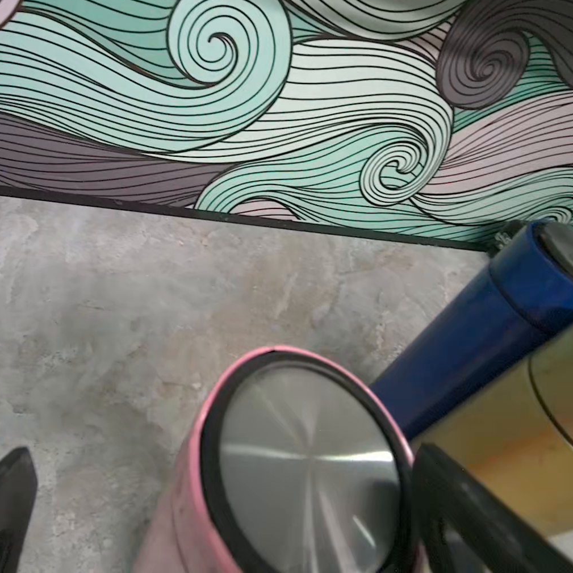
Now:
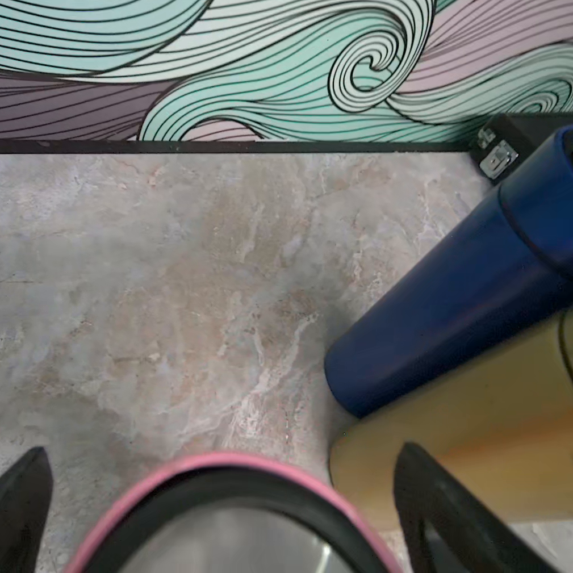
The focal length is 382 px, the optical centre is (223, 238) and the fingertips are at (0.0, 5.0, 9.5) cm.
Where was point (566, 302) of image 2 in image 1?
[535, 346]
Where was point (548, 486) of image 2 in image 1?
[529, 494]
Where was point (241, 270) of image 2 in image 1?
[275, 325]
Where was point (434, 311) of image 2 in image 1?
[441, 361]
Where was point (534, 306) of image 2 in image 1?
[518, 353]
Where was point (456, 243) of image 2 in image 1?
[459, 306]
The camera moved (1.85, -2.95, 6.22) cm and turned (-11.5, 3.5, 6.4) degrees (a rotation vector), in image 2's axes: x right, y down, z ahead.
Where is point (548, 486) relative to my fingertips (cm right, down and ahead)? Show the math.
In image 1: (529, 494)
Lens distortion: small
Without the rotation = (529, 494) rotated by (11.5, -3.5, -6.4) degrees = (486, 358)
Disparity in y = 358 - 486 = -128 px
Pixels from centre = 358 - 238 = 120 px
Depth = (focal length * move down - pixels from centre * move ahead) / disparity = (382 * (-2.95) - 120 * 6.22) / (-128) = (-1126.9 - 746.4) / (-128) = -1873.3 / (-128) = 14.6 cm
Right of the camera: about 12.5 cm
Down from the camera: about 8.9 cm
From the fingertips = (right, down, depth) - fingertips = (12.5, 8.9, 14.6) - (0.0, 5.0, 9.5) = (12.5, 3.9, 5.1) cm
Is that point where the fingertips would close? no
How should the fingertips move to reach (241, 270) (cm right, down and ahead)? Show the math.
In image 1: (275, 325)
Lens distortion: small, but non-square pixels can throw off triangulation
Depth by eye: about 36.0 cm
Right of the camera: about 1.7 cm
Down from the camera: about 2.8 cm
From the fingertips = (right, down, depth) - fingertips = (1.7, 2.8, 36.0) - (0.0, 5.0, 9.5) = (1.7, -2.2, 26.5) cm
Is that point where the fingertips would close? no
